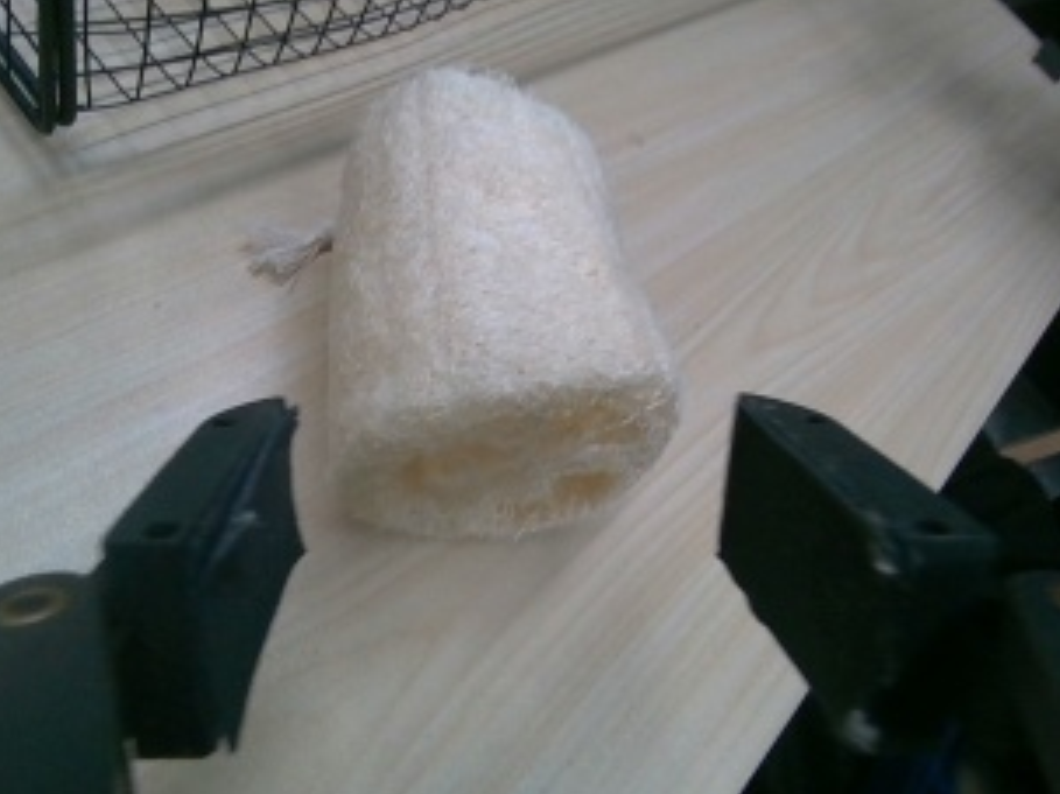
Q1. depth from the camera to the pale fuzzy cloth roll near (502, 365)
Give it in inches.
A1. ~4.6 in

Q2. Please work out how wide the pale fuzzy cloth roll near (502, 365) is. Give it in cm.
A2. ~5.7 cm

